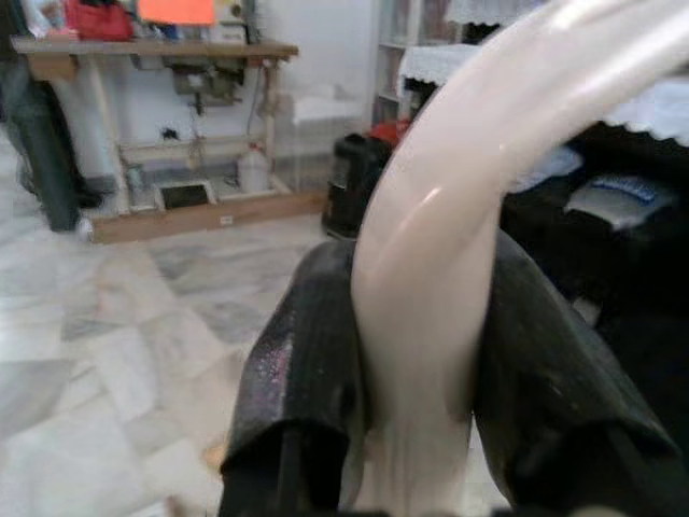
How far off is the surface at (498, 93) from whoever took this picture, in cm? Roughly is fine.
9 cm
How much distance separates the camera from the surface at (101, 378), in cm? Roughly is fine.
110 cm
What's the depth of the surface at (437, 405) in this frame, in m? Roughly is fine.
0.07 m
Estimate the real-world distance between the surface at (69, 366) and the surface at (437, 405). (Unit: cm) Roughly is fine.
132 cm
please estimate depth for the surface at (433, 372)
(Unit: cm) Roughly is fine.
7 cm
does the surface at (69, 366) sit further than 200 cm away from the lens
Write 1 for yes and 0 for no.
0
